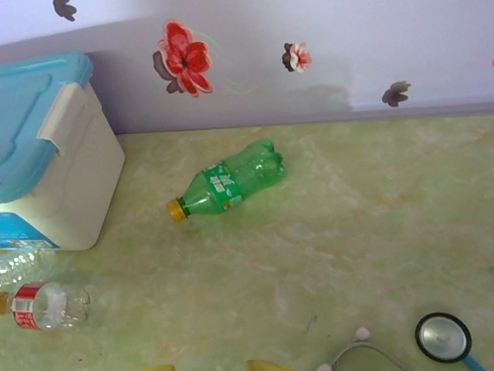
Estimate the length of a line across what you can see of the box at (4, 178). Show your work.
Physical size ≈ 26.2 cm
Edge pixels: (4, 65), (4, 247)
Size in the image = 247 − 65 = 182 px
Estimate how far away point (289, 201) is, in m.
0.506
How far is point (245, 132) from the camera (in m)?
0.597
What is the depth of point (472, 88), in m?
0.489
